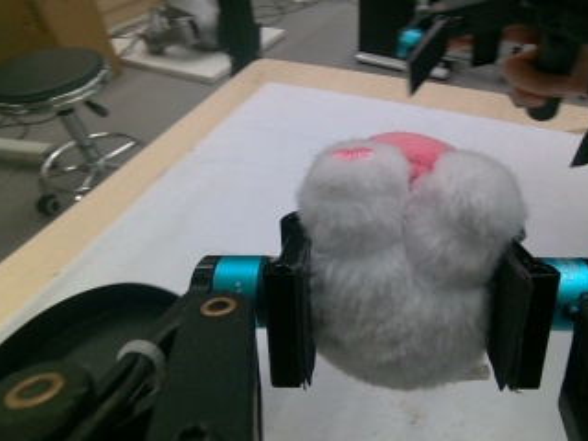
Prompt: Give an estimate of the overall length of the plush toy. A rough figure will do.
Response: 6 cm

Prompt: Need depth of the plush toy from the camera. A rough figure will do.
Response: 8 cm

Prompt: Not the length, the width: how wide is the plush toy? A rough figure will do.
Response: 4 cm

